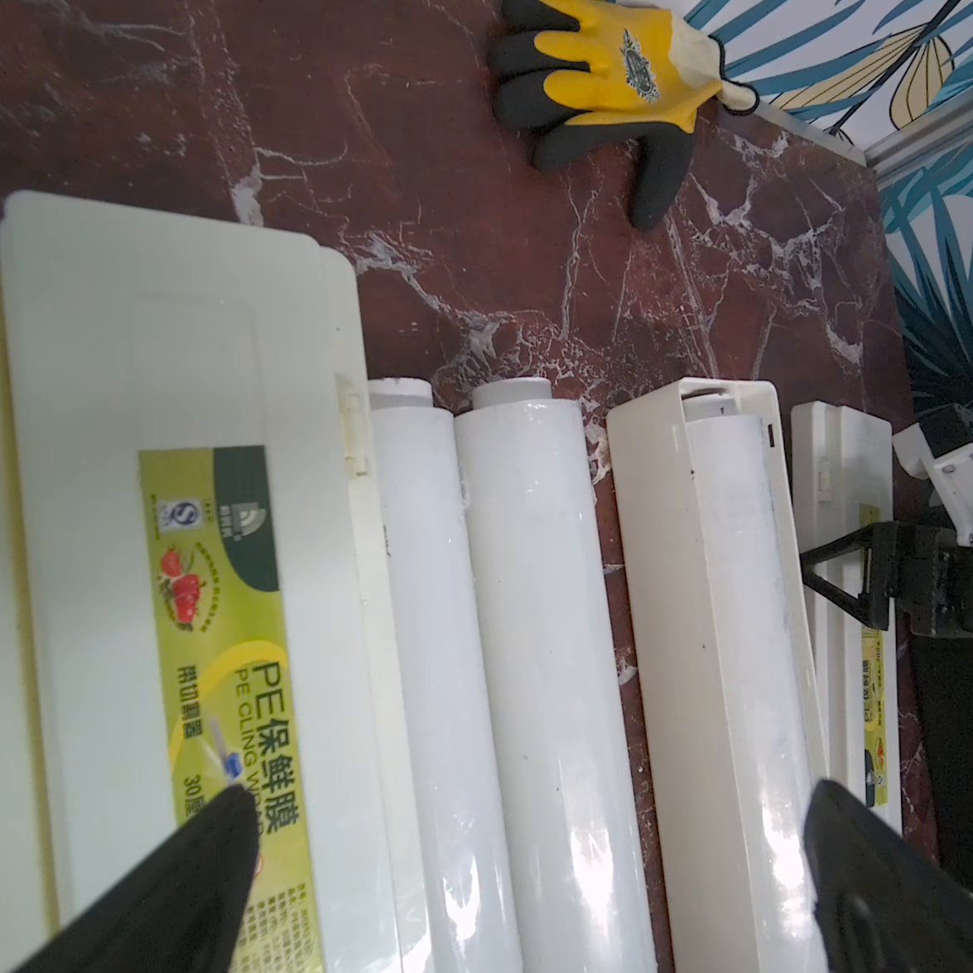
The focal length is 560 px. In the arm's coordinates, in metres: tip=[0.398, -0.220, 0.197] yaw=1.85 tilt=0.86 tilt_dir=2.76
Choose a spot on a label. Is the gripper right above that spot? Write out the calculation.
Label: at (208, 504)
Where the gripper would land: (359, 717)
Gap right in the picture ≈ -0.043 m
Gap up in the picture ≈ 0.055 m
Picture right, in the arm's axes = (cos(yaw), sin(yaw)) = (cos(1.85), sin(1.85)) = (-0.276, 0.961)
Picture up, in the arm's axes = (-sin(yaw), cos(yaw)) = (-0.961, -0.276)
Move = gap right * picture right + gap up * picture up = -0.043 * (-0.276, 0.961) + 0.055 * (-0.961, -0.276) = (-0.041, -0.057) m
Target = tip + move = (0.398, -0.220) + (-0.041, -0.057) = (0.357, -0.277) m
Distance to move = sqrt((-0.041)^2 + (-0.057)^2) = 0.070 m
Lined up (within 0.02 m)? 0.070 >= 0.02, so no
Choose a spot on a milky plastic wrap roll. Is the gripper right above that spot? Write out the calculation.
Milky plastic wrap roll: at (522, 439)
Where the gripper would land: (359, 717)
Gap right in the picture ≈ 0.076 m
Gap up in the picture ≈ 0.096 m
Picture right, in the arm's axes = (cos(yaw), sin(yaw)) = (cos(1.85), sin(1.85)) = (-0.276, 0.961)
Picture up, in the arm's axes = (-sin(yaw), cos(yaw)) = (-0.961, -0.276)
Move = gap right * picture right + gap up * picture up = 0.076 * (-0.276, 0.961) + 0.096 * (-0.961, -0.276) = (-0.113, 0.047) m
Target = tip + move = (0.398, -0.220) + (-0.113, 0.047) = (0.285, -0.173) m
Distance to move = sqrt((-0.113)^2 + 0.047^2) = 0.122 m
Lined up (within 0.02 m)? 0.122 >= 0.02, so no
